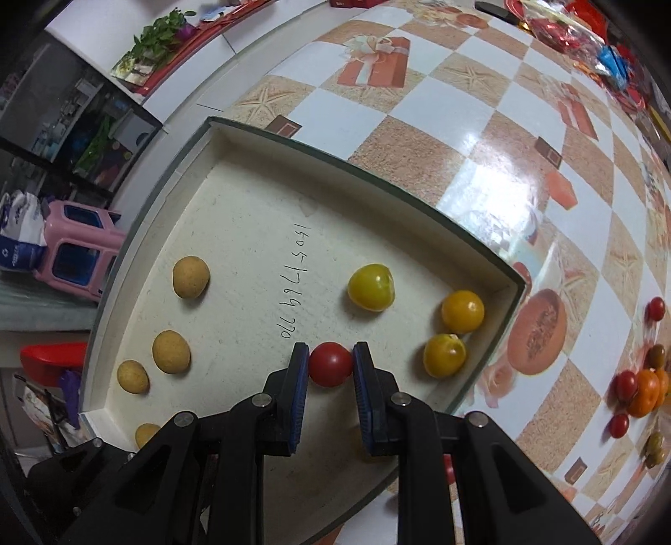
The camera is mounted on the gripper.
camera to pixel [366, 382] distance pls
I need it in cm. 8.3cm
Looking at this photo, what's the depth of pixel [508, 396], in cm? 11.1cm
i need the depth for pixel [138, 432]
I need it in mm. 125mm
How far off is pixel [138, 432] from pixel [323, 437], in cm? 13.6cm
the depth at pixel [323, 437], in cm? 12.6cm
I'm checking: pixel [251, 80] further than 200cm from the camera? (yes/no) no
